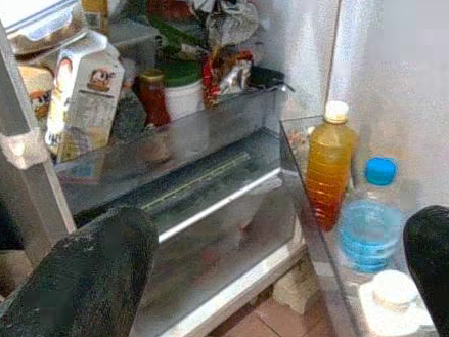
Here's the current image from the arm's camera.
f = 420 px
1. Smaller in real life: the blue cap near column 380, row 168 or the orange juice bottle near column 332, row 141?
the blue cap
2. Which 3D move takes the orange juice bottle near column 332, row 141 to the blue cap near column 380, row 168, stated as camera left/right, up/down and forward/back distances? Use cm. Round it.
right 3 centimeters / down 4 centimeters / back 10 centimeters
